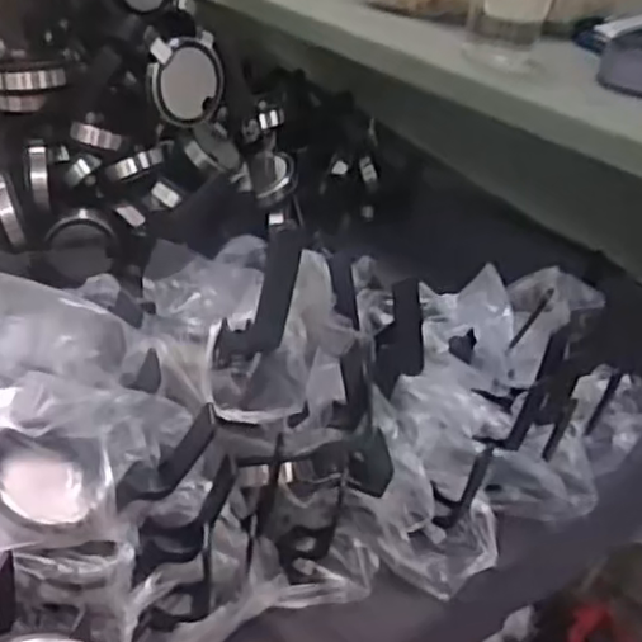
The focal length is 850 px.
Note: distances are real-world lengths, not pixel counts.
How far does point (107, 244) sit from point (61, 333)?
0.904ft

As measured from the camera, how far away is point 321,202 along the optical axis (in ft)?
2.789

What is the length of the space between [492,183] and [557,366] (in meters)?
0.592

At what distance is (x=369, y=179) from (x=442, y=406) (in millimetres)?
402

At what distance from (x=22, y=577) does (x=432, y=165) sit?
27.90 inches

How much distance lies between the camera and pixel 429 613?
1.804 feet

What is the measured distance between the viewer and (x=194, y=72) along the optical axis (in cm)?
74.8

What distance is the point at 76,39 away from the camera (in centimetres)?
77.0

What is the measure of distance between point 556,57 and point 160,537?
57.4 centimetres

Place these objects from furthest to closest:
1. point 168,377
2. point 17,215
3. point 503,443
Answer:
1. point 17,215
2. point 503,443
3. point 168,377

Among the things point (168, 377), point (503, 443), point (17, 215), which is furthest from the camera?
point (17, 215)

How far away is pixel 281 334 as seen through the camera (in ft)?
1.566

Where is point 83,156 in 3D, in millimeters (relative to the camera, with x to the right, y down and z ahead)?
(-215, -146, 768)

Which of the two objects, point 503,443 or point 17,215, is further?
point 17,215

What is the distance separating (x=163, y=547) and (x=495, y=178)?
811 mm

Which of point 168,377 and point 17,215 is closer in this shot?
point 168,377

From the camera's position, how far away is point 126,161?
763mm

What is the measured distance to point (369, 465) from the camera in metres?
0.540

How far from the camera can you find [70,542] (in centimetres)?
43.1

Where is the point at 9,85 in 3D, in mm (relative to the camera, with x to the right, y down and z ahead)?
(-256, -191, 698)

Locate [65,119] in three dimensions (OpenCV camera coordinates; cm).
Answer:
(-22.6, -17.4, 75.2)

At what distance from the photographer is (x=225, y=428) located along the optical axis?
51.9 centimetres
